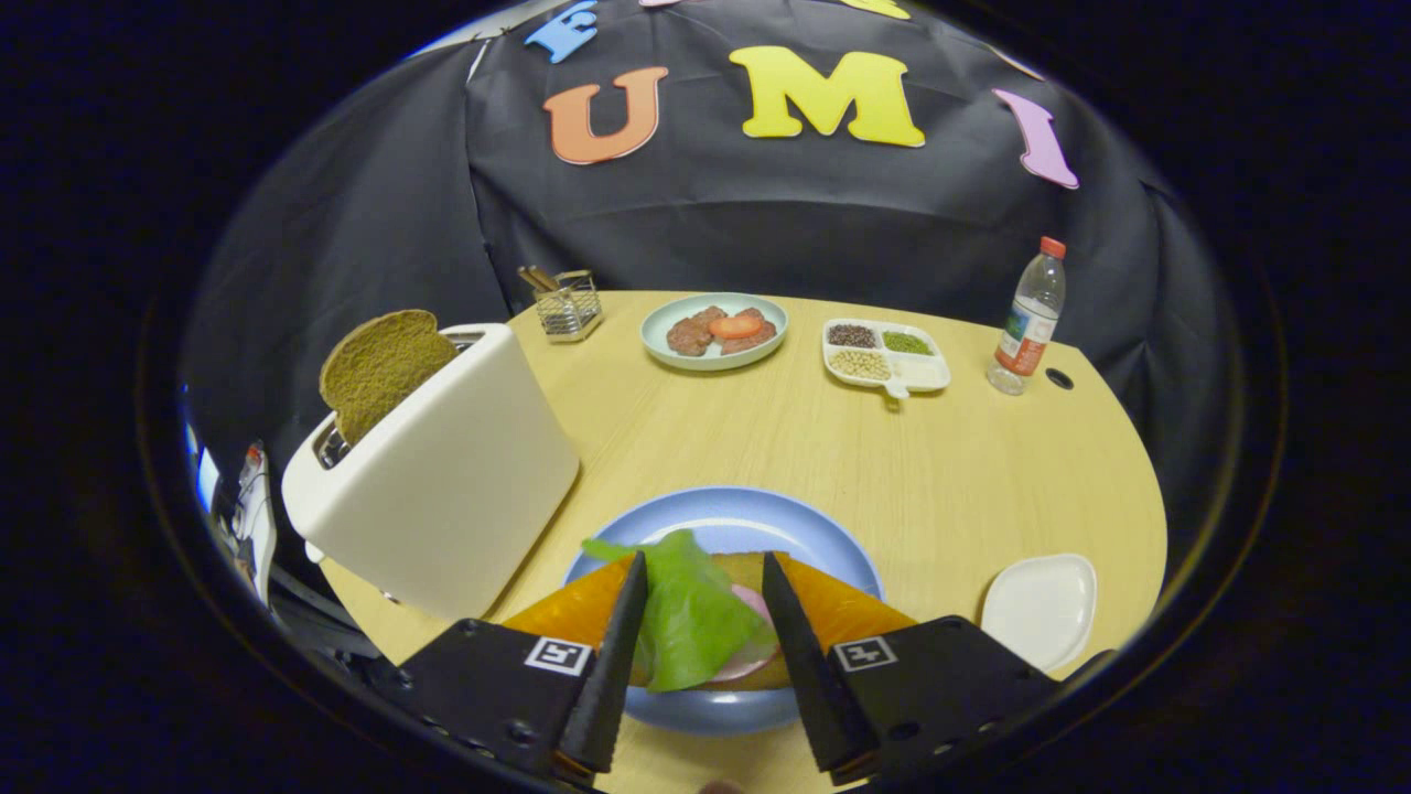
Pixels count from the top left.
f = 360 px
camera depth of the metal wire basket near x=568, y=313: 0.487m
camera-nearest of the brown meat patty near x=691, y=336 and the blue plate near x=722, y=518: the blue plate
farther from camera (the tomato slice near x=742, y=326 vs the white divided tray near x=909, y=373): the tomato slice
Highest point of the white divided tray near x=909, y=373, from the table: 0.017m
